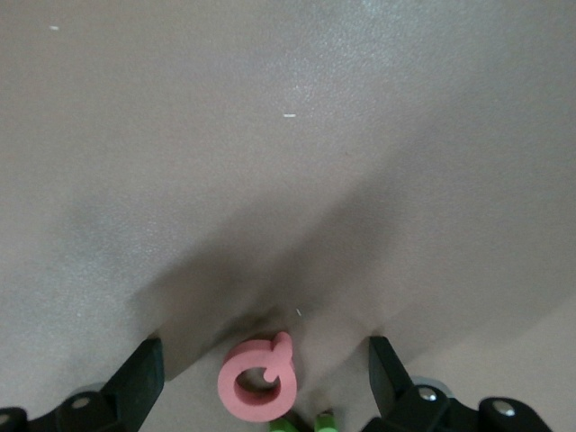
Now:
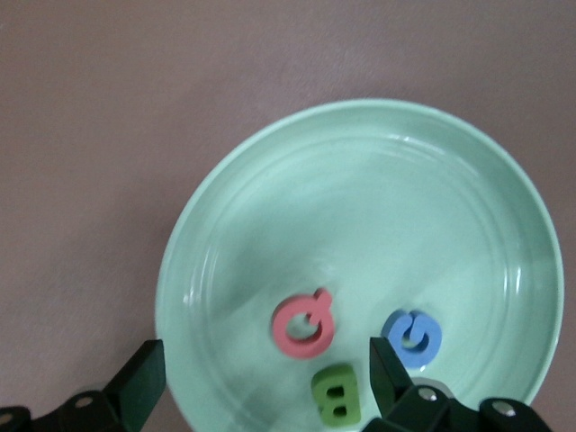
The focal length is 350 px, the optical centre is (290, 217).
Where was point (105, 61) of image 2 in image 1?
out of view
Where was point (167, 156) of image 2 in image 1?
out of view
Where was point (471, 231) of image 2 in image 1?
out of view
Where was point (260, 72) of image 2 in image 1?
out of view
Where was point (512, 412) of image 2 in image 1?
on the gripper
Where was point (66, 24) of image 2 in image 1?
out of view
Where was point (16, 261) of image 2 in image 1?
out of view
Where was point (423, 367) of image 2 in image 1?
out of view
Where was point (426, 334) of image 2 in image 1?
out of view
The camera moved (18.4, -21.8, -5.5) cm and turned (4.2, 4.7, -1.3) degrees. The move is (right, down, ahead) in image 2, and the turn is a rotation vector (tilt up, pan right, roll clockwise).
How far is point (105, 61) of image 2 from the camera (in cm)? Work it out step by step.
Match in image 1: out of view, so can't triangulate
Estimated depth ~ 16.8 cm
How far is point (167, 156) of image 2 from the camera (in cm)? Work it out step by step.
Match in image 1: out of view, so can't triangulate
Estimated depth ~ 17.5 cm
